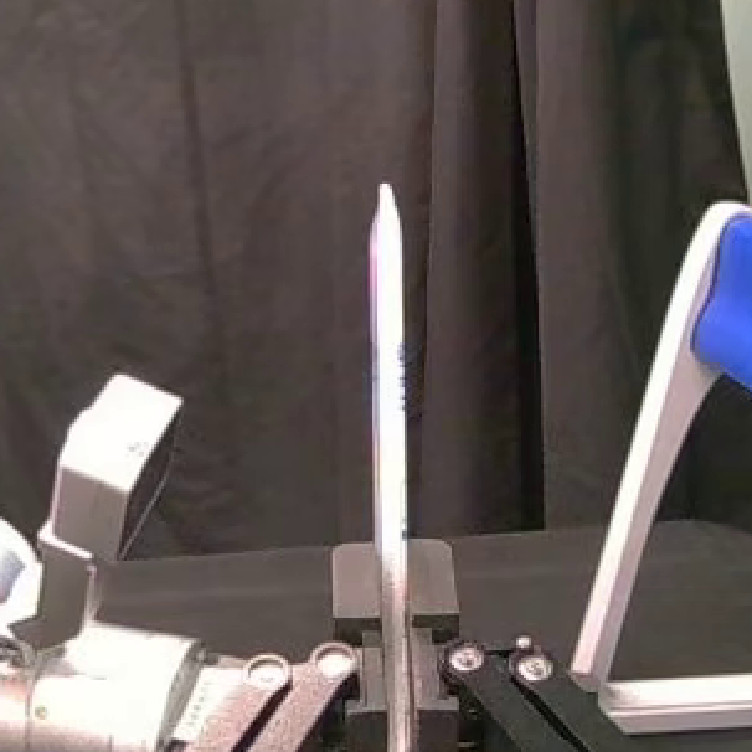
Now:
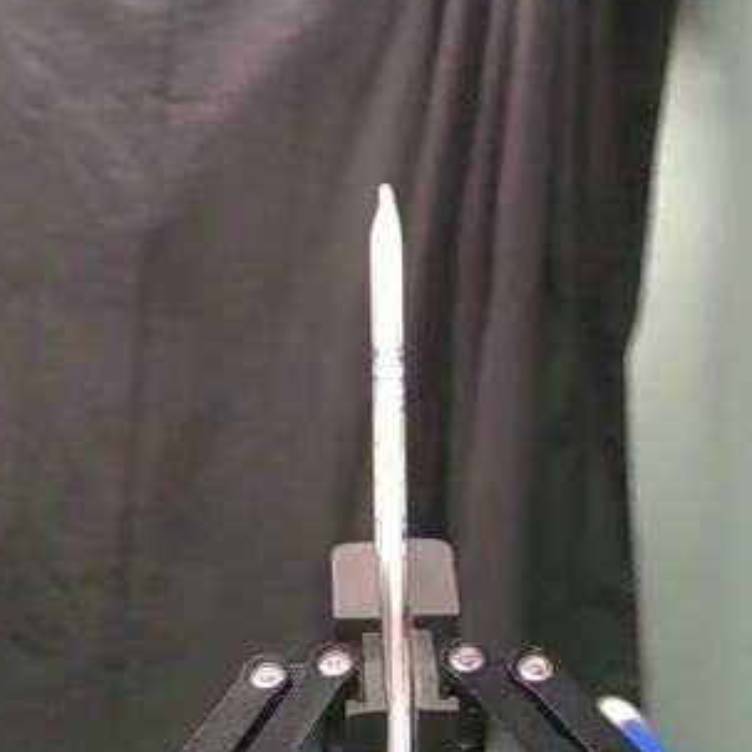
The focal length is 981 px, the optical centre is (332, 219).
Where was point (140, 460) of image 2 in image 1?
[204, 157]
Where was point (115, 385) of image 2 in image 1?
[164, 86]
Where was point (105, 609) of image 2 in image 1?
[198, 308]
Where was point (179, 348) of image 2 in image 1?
[222, 34]
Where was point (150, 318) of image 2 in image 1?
[186, 8]
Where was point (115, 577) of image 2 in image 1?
[202, 276]
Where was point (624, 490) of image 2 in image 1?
[721, 82]
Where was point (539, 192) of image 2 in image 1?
out of view
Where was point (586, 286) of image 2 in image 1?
out of view
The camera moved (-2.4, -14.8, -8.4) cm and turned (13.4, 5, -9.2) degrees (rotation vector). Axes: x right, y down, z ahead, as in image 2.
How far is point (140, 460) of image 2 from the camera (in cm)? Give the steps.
Match in image 1: (204, 157)
Lens distortion: small
With the camera's turn undone = (204, 157) rotated by (-13.4, -5, 9.2) degrees = (107, 361)
Disparity in y = 361 - 460 = -99 px
Pixels from centre = 361 - 219 = 142 px
Depth = (focal length * move down - pixels from centre * move ahead) / disparity = (981 * (-14.8) - 142 * (-8.4)) / (-99) = (-14518.8 - (-1192.8)) / (-99) = -13326 / (-99) = 134.6 cm
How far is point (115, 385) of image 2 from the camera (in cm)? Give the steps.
Match in image 1: (164, 86)
Lens distortion: small
With the camera's turn undone = (164, 86) rotated by (-13.4, -5, 9.2) degrees = (81, 283)
Disparity in y = 283 - 385 = -102 px
Pixels from centre = 283 - 219 = 64 px
Depth = (focal length * move down - pixels from centre * move ahead) / disparity = (981 * (-14.8) - 64 * (-8.4)) / (-102) = (-14518.8 - (-537.6)) / (-102) = -13981.2 / (-102) = 137.1 cm
